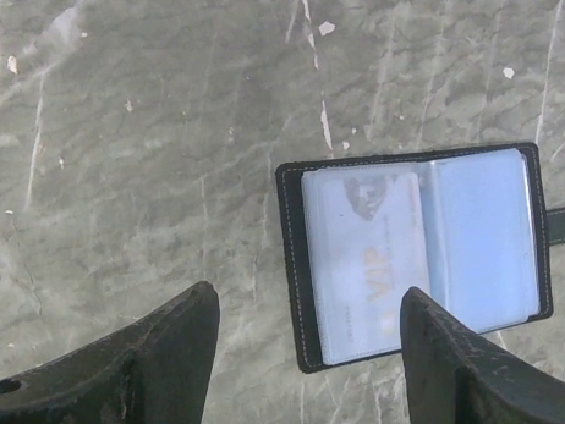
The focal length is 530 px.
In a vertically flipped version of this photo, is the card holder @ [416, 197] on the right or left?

Right

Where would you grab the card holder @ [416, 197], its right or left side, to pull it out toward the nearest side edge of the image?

Right

